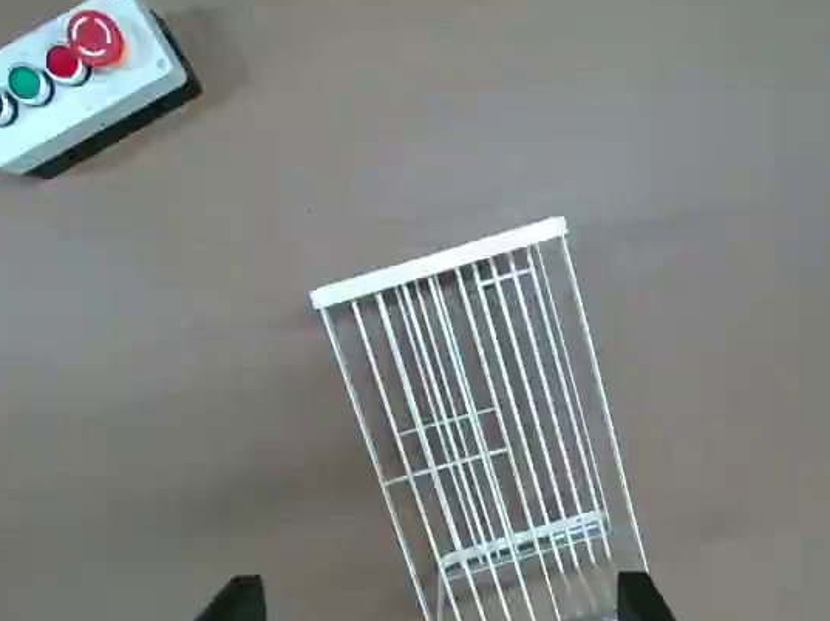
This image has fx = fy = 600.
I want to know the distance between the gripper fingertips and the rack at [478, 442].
Around 433 mm, I'd say.
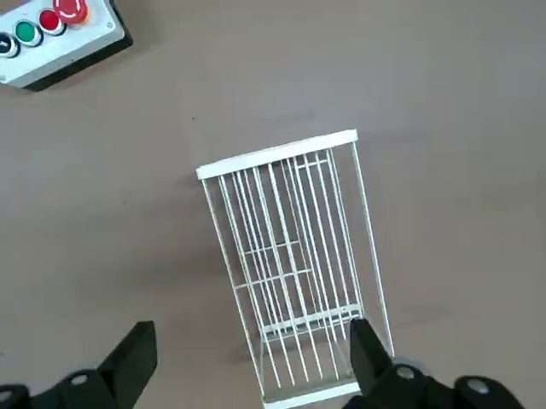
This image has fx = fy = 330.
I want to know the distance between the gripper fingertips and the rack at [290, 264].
Around 401 mm, I'd say.
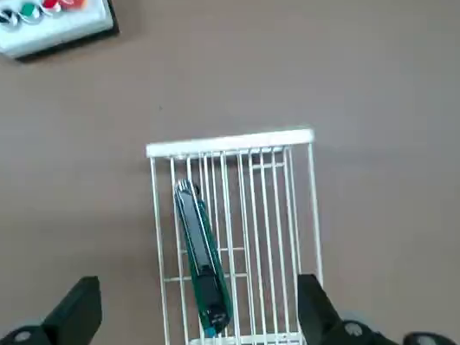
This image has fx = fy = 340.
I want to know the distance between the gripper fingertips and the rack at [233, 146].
Around 205 mm, I'd say.
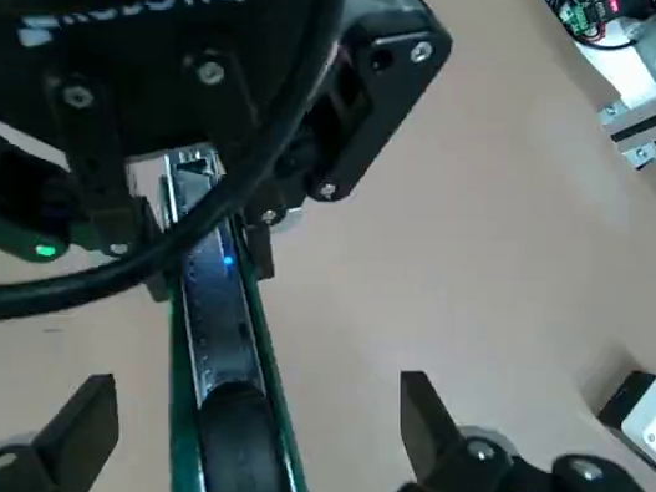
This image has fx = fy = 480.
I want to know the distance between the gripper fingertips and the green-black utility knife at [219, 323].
Around 28 mm, I'd say.
